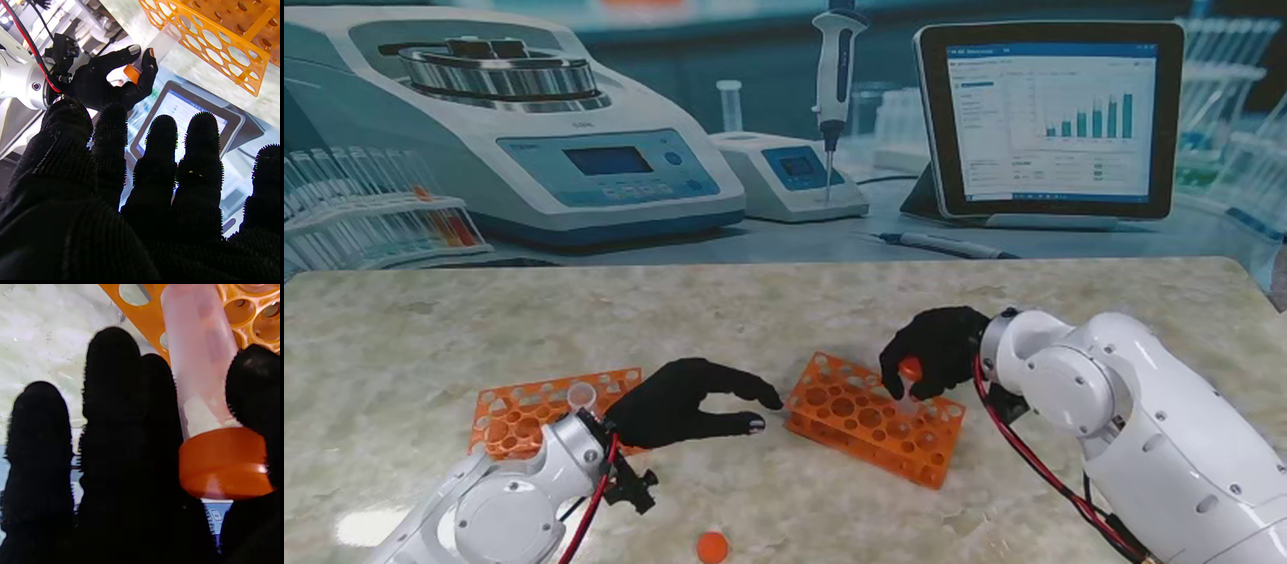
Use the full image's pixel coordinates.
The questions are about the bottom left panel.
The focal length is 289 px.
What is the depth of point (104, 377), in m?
0.091
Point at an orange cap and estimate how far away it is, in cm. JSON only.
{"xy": [224, 469], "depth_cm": 8.4}
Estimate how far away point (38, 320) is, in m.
0.206
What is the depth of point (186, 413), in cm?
10.4
